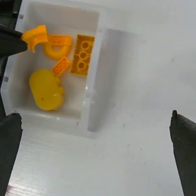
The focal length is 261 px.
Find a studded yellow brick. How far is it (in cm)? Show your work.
Pixel: (83, 54)
Opposite edges: (78, 74), (86, 35)
Size in the image = sqrt((86 - 78)^2 + (74 - 35)^2) = 40 px
True size: about 6.4 cm
Depth = focal length * true size / size in the image = 261 * 6.4 / 40 = 41.8 cm
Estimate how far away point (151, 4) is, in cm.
43.7
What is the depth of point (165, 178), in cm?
39.1
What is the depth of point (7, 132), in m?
0.130
